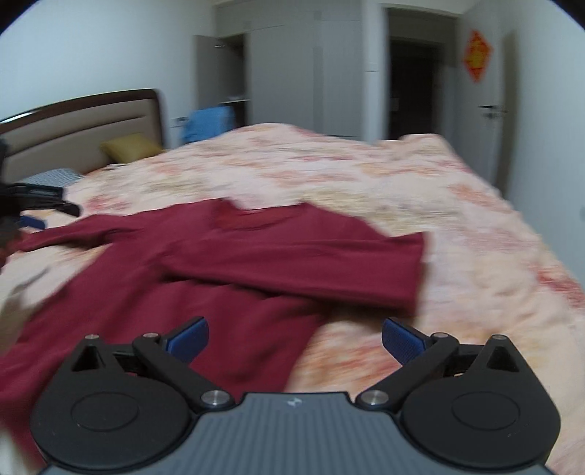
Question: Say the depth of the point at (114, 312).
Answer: about 9.4 inches

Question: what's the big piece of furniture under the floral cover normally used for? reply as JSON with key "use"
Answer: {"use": "sleeping"}

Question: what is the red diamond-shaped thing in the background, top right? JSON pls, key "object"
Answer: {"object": "hanging decoration"}

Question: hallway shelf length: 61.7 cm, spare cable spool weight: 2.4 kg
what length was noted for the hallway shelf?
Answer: The hallway shelf is noted as 61.7 cm long.

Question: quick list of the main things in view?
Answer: bed, floral cover, maroon garment, headboard, pillows, doorway, grippers

